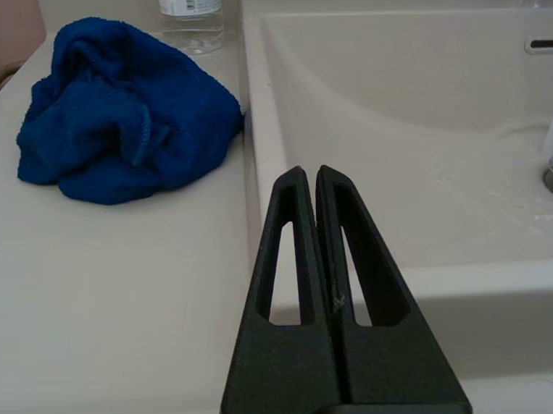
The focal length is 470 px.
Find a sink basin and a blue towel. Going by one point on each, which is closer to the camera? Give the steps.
Sink basin: pixel (360, 39), depth: about 45.1 cm
Blue towel: pixel (132, 126), depth: about 25.9 cm
Compare the depths: 25.9 < 45.1
Closer to the camera: blue towel
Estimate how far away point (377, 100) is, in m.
0.475
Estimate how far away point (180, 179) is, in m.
0.302
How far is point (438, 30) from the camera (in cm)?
45.4
